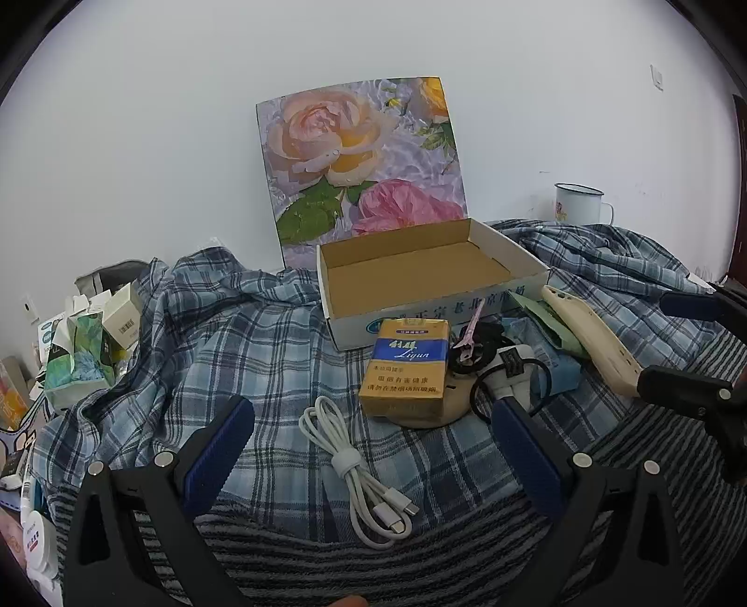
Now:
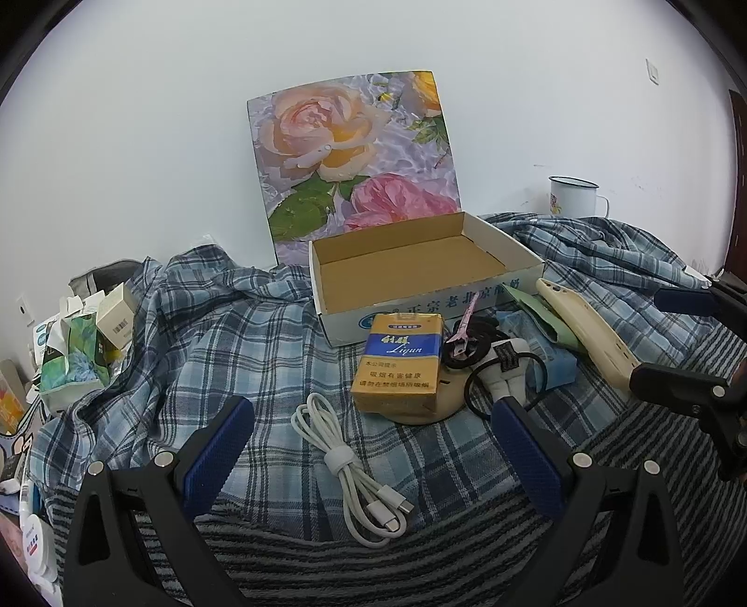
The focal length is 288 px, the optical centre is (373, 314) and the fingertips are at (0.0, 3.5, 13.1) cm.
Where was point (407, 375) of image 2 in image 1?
[415, 380]
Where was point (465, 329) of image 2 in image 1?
[471, 335]
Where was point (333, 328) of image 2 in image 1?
[341, 332]
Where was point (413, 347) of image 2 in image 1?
[420, 352]
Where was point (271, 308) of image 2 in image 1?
[278, 311]
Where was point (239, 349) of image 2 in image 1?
[246, 351]
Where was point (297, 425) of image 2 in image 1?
[305, 428]
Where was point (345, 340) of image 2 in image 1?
[352, 344]
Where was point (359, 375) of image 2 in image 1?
[367, 379]
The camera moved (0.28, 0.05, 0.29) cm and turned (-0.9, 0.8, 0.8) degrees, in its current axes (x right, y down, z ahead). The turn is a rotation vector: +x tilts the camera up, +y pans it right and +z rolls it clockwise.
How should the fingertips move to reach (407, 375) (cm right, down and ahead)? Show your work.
Match in image 1: (415, 380)
Lens distortion: small
Corrected for the turn = (415, 380) rotated by (0.9, -0.8, -0.8) degrees = (412, 375)
Parallax in x = 412 - 407 = 5 px, too small to triangulate
Depth ~ 17.5 cm
Right of the camera = (x - centre x) * depth / focal length = (407 - 373) * 17.5 / 288 = 2.1 cm
Down from the camera = (y - centre y) * depth / focal length = (375 - 314) * 17.5 / 288 = 3.7 cm
Offset = (right, down, depth) - fingertips = (2.1, 3.7, 17.5) - (0.0, 3.5, 13.1) = (2.1, 0.2, 4.4) cm
Would closing now pinch that exact spot? no
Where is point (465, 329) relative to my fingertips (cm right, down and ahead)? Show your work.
Match in image 1: (471, 335)
Lens distortion: small
Corrected for the turn = (471, 335) rotated by (0.9, -0.8, -0.8) degrees = (467, 329)
Parallax in x = 467 - 465 = 2 px, too small to triangulate
Depth ~ 20.9 cm
Right of the camera ~ 7.0 cm
Down from the camera ~ 1.1 cm
Offset = (right, down, depth) - fingertips = (7.0, 1.1, 20.9) - (0.0, 3.5, 13.1) = (7.0, -2.4, 7.8) cm
Would closing now pinch that exact spot? no
